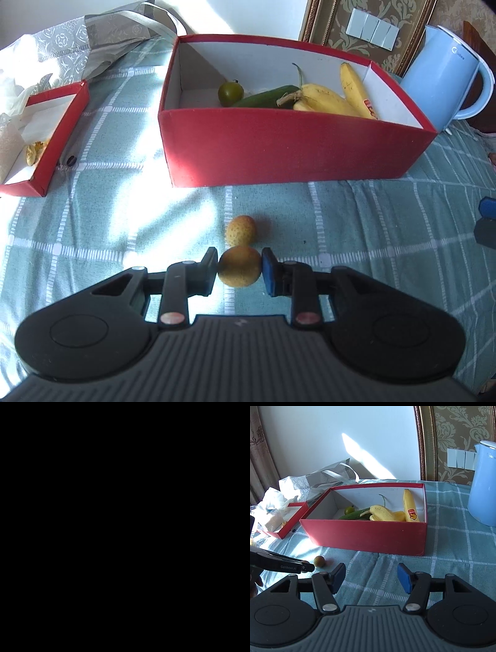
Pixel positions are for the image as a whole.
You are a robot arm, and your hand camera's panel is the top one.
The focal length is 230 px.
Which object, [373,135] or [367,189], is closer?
[373,135]

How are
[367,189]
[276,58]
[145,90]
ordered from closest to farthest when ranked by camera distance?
1. [367,189]
2. [276,58]
3. [145,90]

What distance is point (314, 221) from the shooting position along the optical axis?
22.4 cm

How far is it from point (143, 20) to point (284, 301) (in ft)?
1.647

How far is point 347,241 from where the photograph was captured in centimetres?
21.6

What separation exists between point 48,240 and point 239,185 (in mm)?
219

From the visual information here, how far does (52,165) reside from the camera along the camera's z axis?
0.701ft

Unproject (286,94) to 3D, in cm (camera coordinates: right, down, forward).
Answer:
(6.0, -13.4, 27.9)

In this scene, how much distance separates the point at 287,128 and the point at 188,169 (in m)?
0.095

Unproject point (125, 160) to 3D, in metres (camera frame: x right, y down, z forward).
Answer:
(-0.131, -0.041, 0.238)

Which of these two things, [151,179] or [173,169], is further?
[151,179]

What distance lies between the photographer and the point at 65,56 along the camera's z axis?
0.854 ft

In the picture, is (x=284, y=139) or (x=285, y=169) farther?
(x=285, y=169)

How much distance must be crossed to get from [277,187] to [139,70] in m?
0.324

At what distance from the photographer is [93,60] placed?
1.040ft

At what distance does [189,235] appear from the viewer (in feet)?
0.670

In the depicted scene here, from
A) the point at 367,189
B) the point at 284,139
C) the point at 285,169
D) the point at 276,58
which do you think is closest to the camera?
the point at 284,139

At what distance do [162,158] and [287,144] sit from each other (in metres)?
0.137

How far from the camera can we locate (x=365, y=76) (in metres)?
0.312

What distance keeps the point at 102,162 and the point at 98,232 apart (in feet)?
0.293

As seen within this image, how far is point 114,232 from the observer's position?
0.637ft

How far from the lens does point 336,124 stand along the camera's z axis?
175 millimetres

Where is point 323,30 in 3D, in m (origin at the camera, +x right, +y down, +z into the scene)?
(0.229, -0.455, 0.483)
